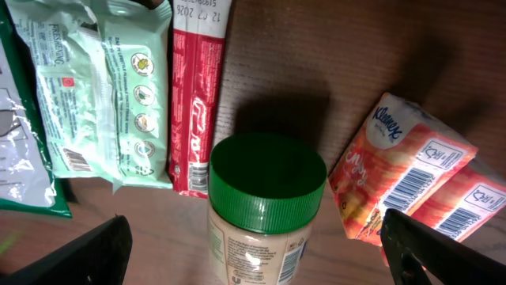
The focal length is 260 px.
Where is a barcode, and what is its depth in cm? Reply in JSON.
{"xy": [419, 178], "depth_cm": 12.2}
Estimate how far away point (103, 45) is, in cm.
13.2
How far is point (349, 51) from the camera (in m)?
0.146
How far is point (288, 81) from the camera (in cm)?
15.7
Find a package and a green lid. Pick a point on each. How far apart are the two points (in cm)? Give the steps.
Package: at (406, 153), depth ≈ 12.1 cm
Green lid: at (267, 178), depth ≈ 13.0 cm
Difference in the image plane ≈ 6.7 cm
Depth difference = 13.0 − 12.1 = 0.9 cm
Total distance = √(difference in the image plane² + depth difference²) = √(6.7² + 0.9²) = 6.8 cm
